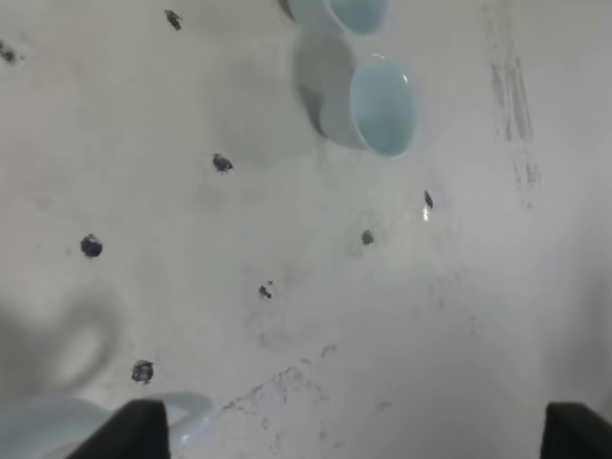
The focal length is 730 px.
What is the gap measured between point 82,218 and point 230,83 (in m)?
0.108

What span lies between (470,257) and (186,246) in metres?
0.252

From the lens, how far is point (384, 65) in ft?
1.311

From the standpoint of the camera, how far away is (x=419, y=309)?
18.86 inches

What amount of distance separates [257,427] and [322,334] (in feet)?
0.215

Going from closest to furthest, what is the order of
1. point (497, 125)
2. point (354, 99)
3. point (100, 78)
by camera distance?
1. point (100, 78)
2. point (354, 99)
3. point (497, 125)

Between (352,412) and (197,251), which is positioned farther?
(352,412)

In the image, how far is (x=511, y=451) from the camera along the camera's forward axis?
55.4 cm

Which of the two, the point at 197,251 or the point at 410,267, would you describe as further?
the point at 410,267

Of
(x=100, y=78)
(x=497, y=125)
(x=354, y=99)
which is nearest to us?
(x=100, y=78)

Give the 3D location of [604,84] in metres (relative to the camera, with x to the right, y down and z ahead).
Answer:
(0.296, -0.144, 0.721)

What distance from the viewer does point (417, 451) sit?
470 mm

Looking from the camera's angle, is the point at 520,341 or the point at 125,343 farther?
the point at 520,341

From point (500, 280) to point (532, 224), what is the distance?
0.071 meters

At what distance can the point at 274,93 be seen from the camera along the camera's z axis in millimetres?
396

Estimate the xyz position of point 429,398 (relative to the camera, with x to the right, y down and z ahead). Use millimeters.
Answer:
(83, 113, 482)

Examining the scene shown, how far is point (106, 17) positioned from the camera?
32.6cm

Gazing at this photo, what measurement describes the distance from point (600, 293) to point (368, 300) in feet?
1.140

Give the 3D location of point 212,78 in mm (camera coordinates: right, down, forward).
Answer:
(-46, -74, 366)

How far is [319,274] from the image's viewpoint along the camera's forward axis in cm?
41.3

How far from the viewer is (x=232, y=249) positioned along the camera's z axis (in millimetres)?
369

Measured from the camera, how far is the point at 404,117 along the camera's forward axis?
0.419 meters
